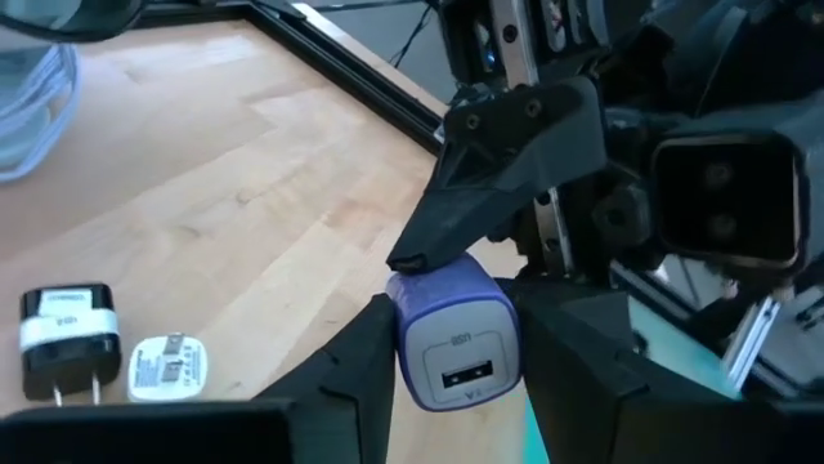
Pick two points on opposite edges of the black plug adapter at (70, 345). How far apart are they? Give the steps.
Actual size ≈ 4.6 cm
Endpoints: (65, 285), (74, 393)
Apparent size = √((74 − 65)² + (393 − 285)²) = 108 px
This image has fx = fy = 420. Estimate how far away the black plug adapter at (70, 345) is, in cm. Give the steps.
Depth = focal length × actual size / apparent size = 420 × 4.6 / 108 = 17.9 cm
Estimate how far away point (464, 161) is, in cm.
14.5
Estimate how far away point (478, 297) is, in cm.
9.4
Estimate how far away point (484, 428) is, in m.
0.29
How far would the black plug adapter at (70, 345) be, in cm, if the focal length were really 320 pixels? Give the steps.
Depth = focal length × actual size / apparent size = 320 × 4.6 / 108 = 13.6 cm
